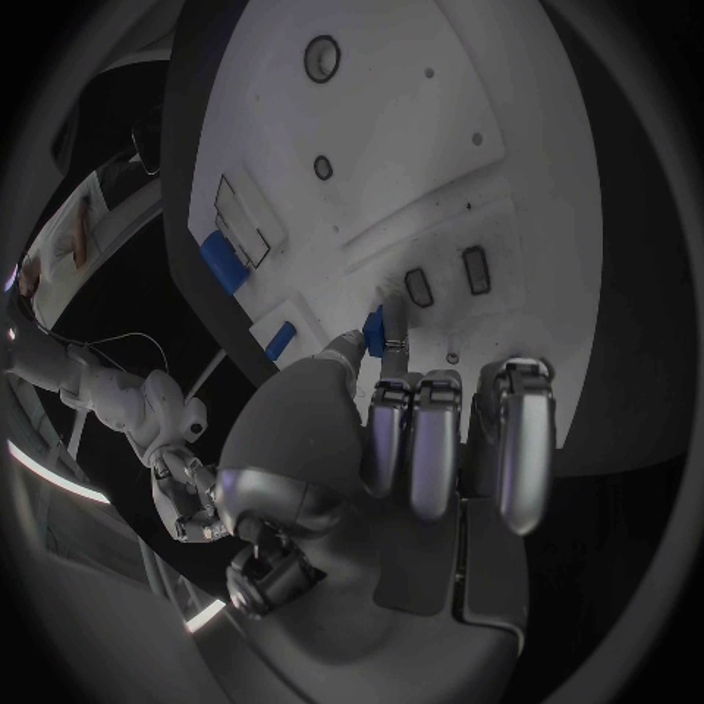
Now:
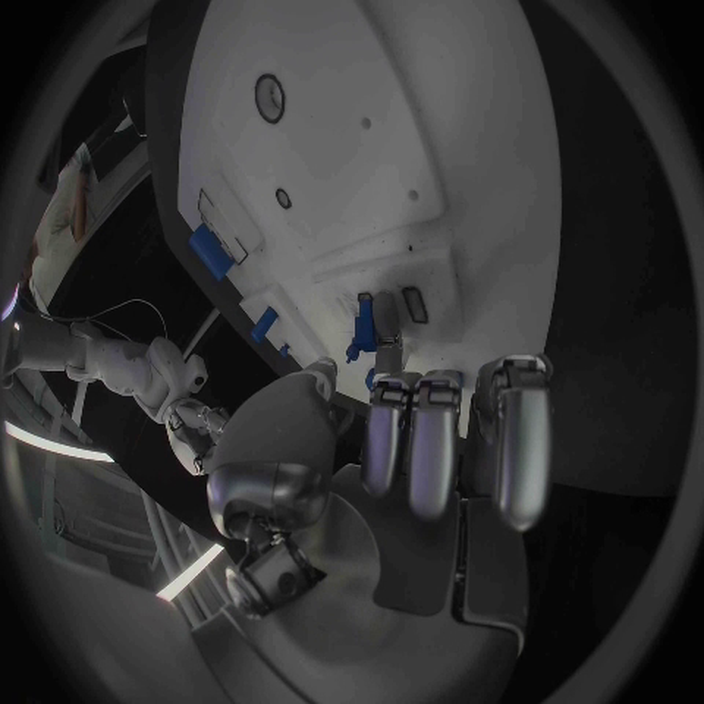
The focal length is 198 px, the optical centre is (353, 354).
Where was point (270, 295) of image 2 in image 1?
[289, 306]
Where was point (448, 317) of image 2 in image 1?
[513, 279]
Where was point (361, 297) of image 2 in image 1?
[409, 276]
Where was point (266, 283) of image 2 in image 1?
[283, 296]
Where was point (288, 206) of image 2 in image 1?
[328, 175]
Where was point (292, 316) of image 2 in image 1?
[313, 329]
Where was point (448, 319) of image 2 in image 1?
[512, 281]
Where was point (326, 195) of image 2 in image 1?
[377, 153]
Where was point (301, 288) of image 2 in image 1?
[327, 291]
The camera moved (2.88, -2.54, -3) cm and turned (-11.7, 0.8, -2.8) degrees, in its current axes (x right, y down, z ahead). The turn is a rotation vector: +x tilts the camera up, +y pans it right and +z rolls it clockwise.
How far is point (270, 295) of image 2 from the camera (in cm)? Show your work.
Same point in image 1: (289, 306)
Lens distortion: too large to triangulate
Estimated depth ~ 20.2 cm
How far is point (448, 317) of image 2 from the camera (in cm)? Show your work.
Same point in image 1: (513, 279)
Lens distortion: too large to triangulate
Estimated depth ~ 10.2 cm
